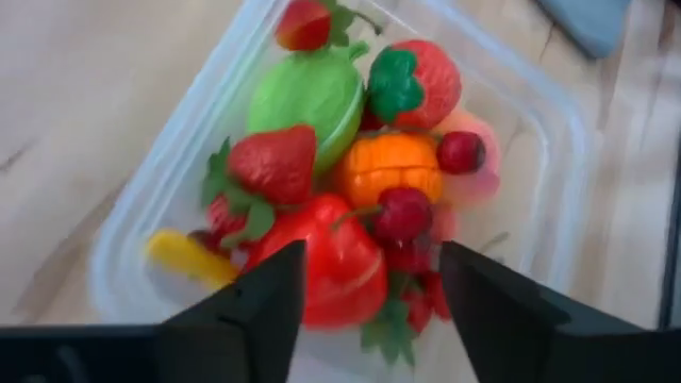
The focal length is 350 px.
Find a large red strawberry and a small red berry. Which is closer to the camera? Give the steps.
Large red strawberry: at (270, 160), depth ≈ 12.3 cm
Small red berry: at (462, 153), depth ≈ 15.7 cm
Compare the depths: 12.3 < 15.7
Closer: large red strawberry
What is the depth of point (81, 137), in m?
0.154
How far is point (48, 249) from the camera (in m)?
0.143
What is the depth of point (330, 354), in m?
0.180
